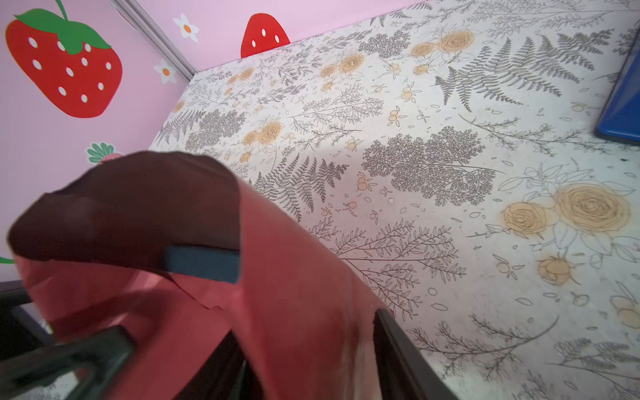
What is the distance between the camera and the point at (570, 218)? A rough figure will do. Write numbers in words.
One hundred seventy-three millimetres.
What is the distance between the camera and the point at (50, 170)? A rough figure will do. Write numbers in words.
Four hundred fifty-four millimetres.
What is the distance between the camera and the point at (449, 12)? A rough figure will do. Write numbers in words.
Three hundred thirty-one millimetres.
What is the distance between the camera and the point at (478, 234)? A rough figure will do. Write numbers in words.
One hundred ninety-three millimetres.
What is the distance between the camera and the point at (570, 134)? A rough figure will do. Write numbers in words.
One hundred ninety-eight millimetres.
